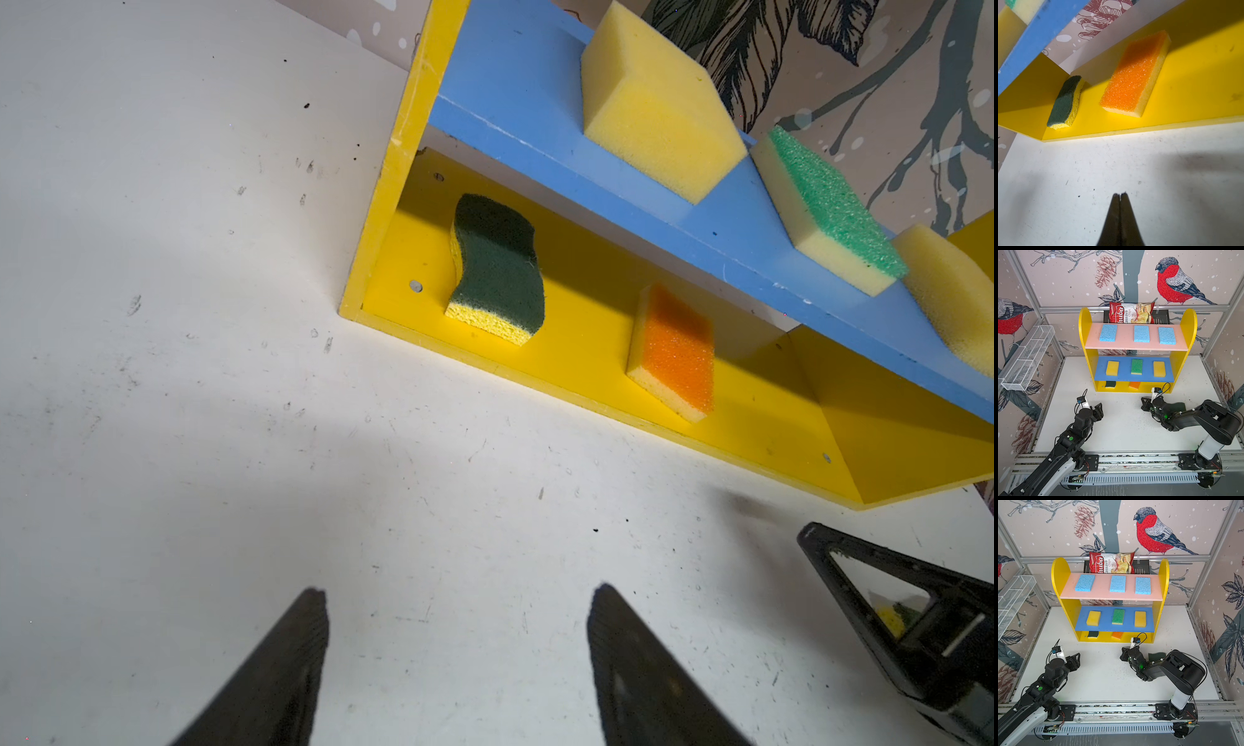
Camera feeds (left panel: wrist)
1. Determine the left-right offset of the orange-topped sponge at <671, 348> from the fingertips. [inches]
right by 7.3 in
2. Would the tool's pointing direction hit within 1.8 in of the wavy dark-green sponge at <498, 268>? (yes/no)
yes
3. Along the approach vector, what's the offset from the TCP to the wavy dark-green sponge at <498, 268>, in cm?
about 23.5 cm
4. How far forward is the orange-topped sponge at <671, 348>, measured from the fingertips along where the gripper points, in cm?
about 25.9 cm
